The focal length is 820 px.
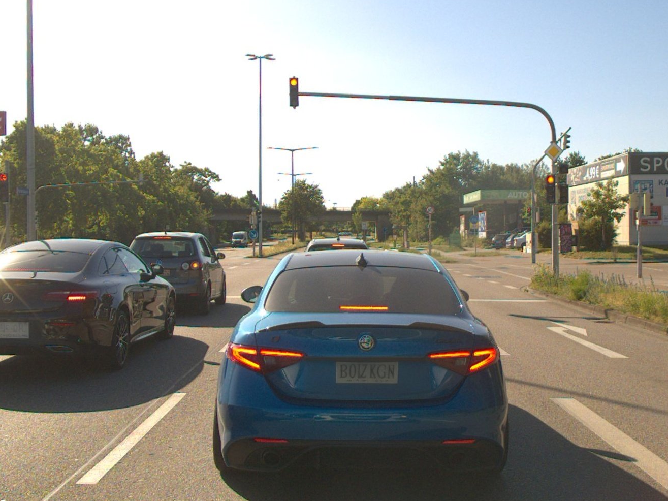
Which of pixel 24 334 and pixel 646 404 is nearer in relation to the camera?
pixel 646 404

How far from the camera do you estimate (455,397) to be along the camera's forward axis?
4.59 m

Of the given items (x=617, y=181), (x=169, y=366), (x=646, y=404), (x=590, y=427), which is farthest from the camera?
(x=617, y=181)

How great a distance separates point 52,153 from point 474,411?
72.1m

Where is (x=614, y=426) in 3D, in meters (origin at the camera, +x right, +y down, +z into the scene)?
(2.36, 1.41, 6.84)

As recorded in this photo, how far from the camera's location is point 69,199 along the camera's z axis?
244 ft

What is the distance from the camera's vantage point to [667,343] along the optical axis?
12609mm

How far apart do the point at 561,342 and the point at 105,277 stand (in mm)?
6789

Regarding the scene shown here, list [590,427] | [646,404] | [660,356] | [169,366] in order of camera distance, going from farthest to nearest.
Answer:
1. [660,356]
2. [169,366]
3. [646,404]
4. [590,427]

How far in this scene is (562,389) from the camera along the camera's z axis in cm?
850

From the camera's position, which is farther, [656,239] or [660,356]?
[656,239]

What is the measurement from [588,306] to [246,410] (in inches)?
601

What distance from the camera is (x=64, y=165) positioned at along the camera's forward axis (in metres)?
72.0

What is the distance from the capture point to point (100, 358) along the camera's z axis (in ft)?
29.6

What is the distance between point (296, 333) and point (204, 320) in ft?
35.9

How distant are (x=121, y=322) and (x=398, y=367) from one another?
5.60m

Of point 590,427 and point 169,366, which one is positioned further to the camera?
point 169,366

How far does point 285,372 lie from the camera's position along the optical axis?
15.1 ft

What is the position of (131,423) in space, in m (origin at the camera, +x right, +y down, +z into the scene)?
(-1.68, 1.37, 6.88)

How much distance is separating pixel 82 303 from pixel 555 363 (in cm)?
572

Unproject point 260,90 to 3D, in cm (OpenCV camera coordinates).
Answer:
(-547, -1140, 6139)

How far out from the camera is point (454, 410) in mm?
4470

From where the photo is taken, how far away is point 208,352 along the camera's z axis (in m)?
11.1
